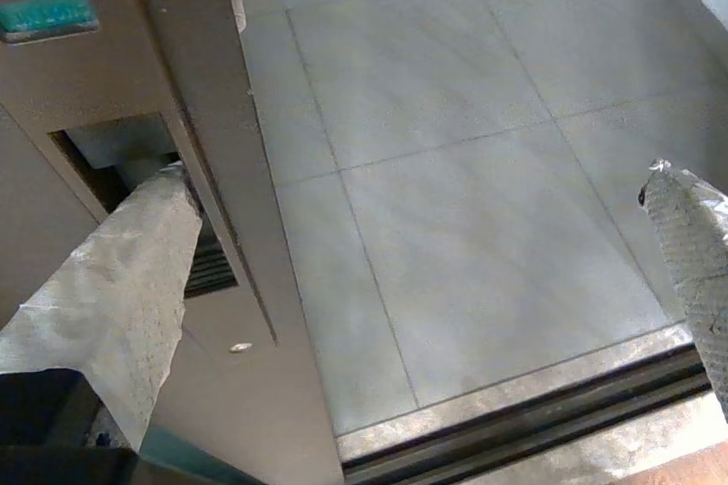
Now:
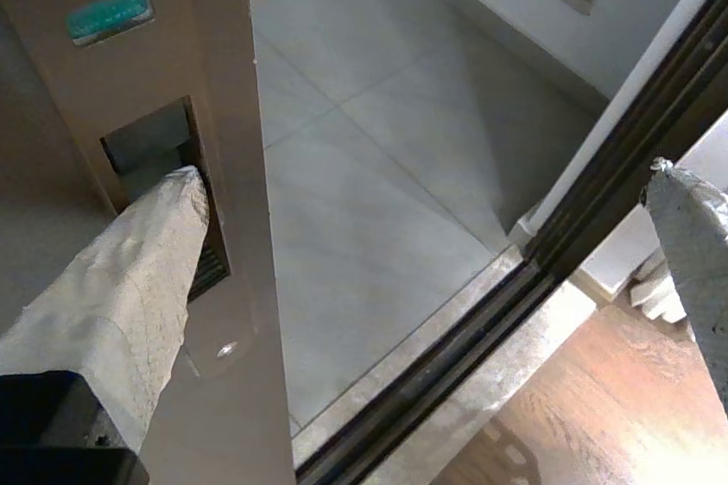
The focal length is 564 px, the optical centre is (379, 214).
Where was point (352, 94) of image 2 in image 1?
[573, 112]
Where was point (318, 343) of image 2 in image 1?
[459, 337]
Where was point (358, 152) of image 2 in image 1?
[560, 170]
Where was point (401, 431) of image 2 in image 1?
[510, 453]
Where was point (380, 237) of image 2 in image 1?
[554, 260]
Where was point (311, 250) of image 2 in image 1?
[482, 248]
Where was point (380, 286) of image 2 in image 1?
[538, 306]
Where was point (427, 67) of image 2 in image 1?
[662, 107]
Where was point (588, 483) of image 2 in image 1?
out of view
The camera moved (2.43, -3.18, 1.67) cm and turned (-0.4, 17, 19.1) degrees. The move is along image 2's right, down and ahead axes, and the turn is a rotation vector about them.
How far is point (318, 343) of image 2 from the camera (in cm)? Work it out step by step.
In image 1: (459, 337)
Lens distortion: small
Corrected for the turn = (459, 337) rotated by (0.4, -17, -19.1) degrees = (329, 327)
Shift in y = 327 - 343 = -16 px
Pixels from centre = 327 - 214 = 113 px
Depth = (focal length · move down - pixels from centre · move ahead) / shift = (564 · (-3.18) - 113 · 1.67) / (-16) = (-1793.52 - 188.71) / (-16) = -1982.23 / (-16) = 123.9 cm
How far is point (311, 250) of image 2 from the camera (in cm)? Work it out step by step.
In image 1: (482, 248)
Lens distortion: small
Corrected for the turn = (482, 248) rotated by (0.4, -17, -19.1) degrees = (321, 236)
Shift in y = 236 - 250 = -14 px
Pixels from centre = 236 - 214 = 22 px
Depth = (focal length · move down - pixels from centre · move ahead) / shift = (564 · (-3.18) - 22 · 1.67) / (-14) = (-1793.52 - 36.74) / (-14) = -1830.26 / (-14) = 130.7 cm
